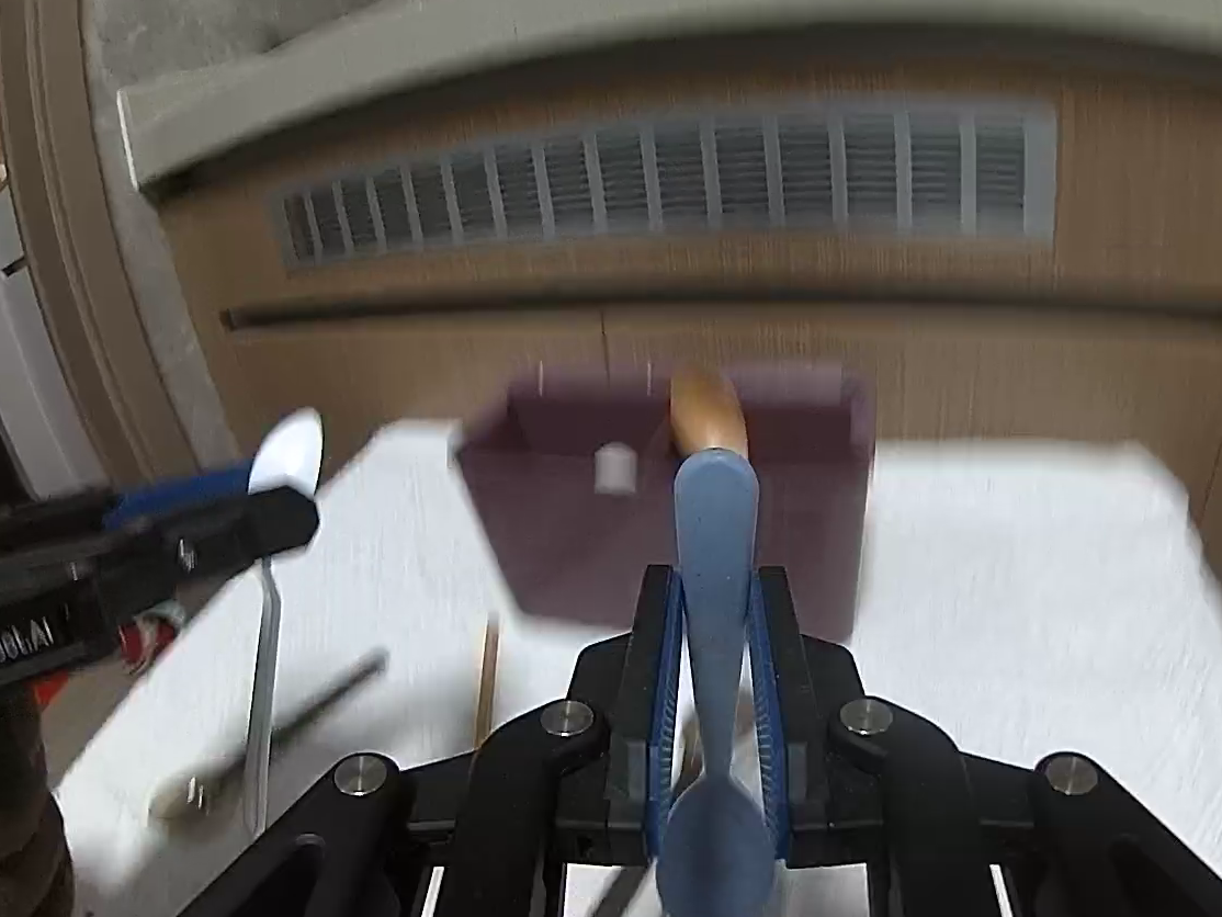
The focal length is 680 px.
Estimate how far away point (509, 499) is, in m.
0.293
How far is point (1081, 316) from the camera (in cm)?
38.1
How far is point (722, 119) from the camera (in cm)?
36.9
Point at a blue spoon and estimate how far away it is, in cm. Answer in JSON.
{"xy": [714, 656], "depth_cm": 12.5}
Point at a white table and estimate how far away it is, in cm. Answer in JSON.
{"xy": [1026, 602], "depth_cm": 31.3}
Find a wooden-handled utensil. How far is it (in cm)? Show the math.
Pixel: (705, 409)
Edges: (669, 411), (743, 411)
Size in pixels = 743 - 669 = 74 px
Actual size ~ 3.5 cm
Depth = focal length * actual size / size in pixels = 680 * 3.5 / 74 = 32.2 cm
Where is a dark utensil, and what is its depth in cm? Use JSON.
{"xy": [334, 701], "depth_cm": 29.1}
